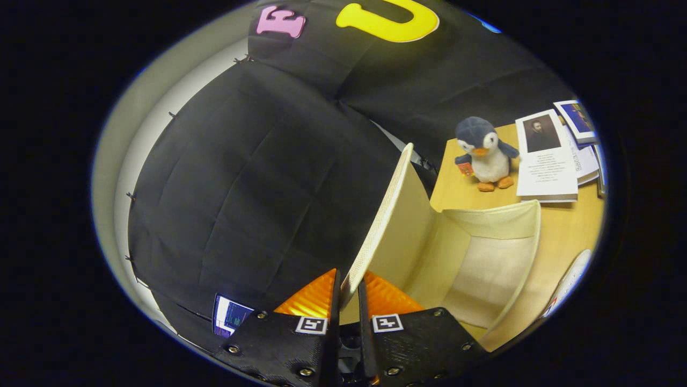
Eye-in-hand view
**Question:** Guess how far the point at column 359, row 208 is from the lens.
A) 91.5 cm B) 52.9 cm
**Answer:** A

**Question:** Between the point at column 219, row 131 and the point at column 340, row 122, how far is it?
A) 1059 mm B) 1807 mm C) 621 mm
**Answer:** C

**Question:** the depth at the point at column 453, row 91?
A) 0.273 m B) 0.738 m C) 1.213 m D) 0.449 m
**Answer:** D

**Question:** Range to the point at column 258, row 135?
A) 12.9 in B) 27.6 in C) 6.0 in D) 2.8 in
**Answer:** B

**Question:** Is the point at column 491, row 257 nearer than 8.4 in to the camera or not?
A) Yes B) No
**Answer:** B

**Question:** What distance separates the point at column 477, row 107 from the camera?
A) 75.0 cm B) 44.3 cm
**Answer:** B

